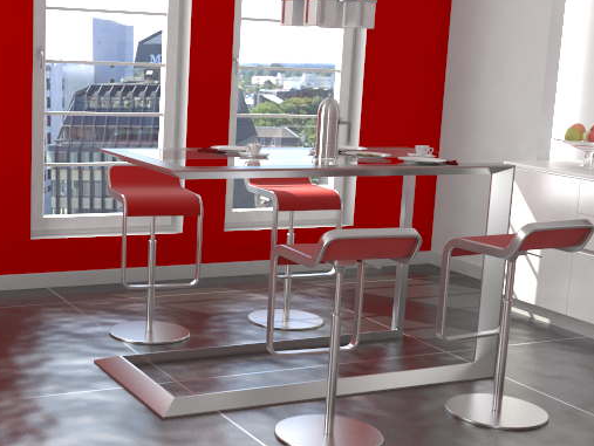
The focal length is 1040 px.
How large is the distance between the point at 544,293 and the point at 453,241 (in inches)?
73.9

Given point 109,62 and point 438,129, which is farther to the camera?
point 438,129

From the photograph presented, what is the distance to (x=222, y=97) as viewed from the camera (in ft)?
21.6

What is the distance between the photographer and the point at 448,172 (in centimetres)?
470

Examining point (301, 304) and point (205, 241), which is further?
point (205, 241)

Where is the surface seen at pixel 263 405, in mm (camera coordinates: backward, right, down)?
(-4329, -142, 762)

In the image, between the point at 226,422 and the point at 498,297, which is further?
the point at 498,297

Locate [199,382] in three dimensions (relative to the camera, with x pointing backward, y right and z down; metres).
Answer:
(-4.59, -0.43, 0.71)

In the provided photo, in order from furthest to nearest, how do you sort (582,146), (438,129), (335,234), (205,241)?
(438,129), (205,241), (582,146), (335,234)

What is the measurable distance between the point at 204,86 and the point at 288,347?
2045mm

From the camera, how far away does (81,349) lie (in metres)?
4.96

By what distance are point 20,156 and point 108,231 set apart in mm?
797

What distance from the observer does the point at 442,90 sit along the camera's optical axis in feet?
24.5

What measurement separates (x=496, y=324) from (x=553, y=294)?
3.84 feet

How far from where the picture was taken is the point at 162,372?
15.4 feet

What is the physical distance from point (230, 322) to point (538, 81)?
2.57 metres

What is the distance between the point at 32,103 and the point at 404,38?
8.73 ft

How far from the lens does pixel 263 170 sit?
4.14 metres

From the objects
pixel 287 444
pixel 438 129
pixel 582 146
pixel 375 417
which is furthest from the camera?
pixel 438 129

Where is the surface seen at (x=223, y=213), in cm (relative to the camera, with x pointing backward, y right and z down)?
(-672, -48, -6)

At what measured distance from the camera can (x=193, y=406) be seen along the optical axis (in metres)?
4.19

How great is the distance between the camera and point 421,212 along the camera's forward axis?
24.8 feet

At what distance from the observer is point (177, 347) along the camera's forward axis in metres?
5.11
